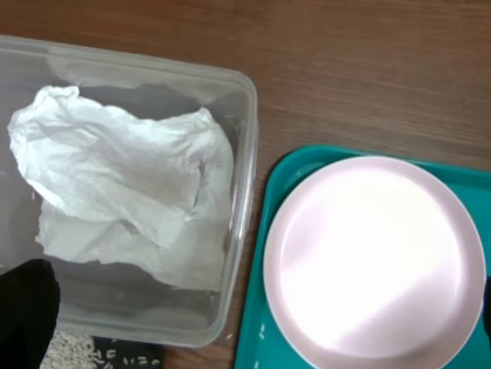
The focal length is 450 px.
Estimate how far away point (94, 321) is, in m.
0.295
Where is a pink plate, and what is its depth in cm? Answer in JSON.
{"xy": [374, 267], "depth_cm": 39.2}
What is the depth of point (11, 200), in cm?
39.3
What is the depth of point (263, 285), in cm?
38.5
